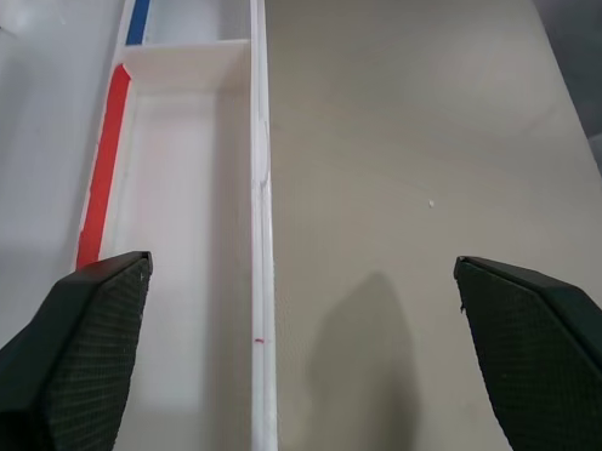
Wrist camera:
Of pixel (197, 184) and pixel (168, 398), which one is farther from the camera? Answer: I think pixel (197, 184).
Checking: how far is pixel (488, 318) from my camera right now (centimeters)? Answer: That's 9.1 cm.
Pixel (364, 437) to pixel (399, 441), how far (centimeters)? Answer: Roughly 0.8 cm.
